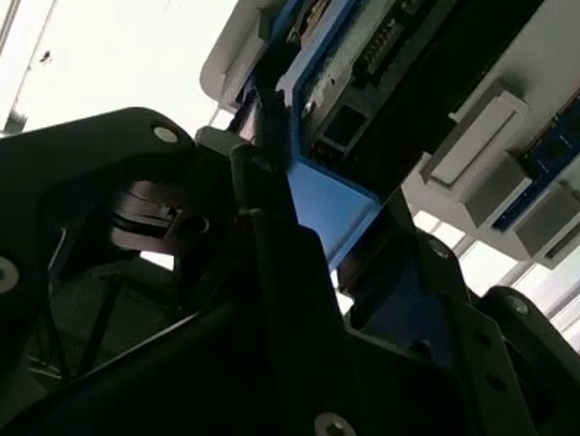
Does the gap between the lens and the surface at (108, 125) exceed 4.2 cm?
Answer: yes
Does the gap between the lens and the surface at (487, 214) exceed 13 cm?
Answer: yes
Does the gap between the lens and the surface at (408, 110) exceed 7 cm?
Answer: yes
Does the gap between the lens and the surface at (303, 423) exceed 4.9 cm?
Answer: yes
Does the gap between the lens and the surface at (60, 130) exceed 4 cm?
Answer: yes
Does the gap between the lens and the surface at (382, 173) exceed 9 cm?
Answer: yes
